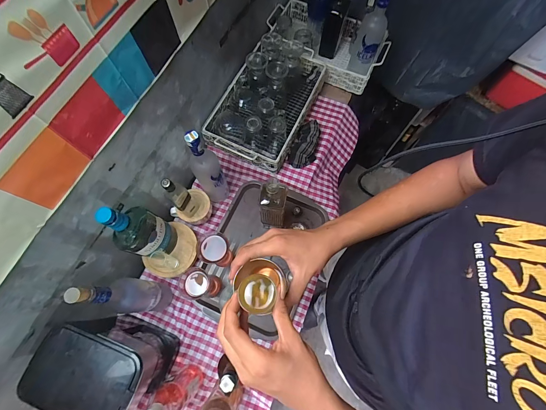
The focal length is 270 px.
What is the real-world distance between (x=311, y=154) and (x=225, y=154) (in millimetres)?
277

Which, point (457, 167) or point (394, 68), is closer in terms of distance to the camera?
point (457, 167)

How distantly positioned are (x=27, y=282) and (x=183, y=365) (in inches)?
16.67

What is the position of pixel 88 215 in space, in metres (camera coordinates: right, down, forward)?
(-0.377, 0.022, 0.546)

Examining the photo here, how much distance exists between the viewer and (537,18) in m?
0.763

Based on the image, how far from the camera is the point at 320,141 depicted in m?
0.889

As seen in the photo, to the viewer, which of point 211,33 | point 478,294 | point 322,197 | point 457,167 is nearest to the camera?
point 478,294

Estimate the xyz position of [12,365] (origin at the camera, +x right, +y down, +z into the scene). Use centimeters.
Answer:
(-51.9, 32.0, 53.4)

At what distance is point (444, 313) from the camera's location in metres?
0.264

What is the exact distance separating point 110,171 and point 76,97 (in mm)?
164

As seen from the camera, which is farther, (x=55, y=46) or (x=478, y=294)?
(x=55, y=46)

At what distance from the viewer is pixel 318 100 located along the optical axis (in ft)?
3.109

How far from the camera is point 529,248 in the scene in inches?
8.10

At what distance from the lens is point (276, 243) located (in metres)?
0.372

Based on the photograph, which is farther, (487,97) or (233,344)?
(487,97)

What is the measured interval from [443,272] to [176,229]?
2.223 ft

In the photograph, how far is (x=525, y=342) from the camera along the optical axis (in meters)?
0.193

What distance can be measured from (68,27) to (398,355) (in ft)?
1.999

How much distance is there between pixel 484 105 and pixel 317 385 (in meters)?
1.405

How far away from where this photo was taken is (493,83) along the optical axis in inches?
43.29

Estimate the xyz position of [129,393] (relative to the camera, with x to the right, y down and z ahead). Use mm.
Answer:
(-259, 340, 484)

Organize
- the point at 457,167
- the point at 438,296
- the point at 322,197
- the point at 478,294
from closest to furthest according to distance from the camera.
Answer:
1. the point at 478,294
2. the point at 438,296
3. the point at 457,167
4. the point at 322,197

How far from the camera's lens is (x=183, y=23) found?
0.568 meters
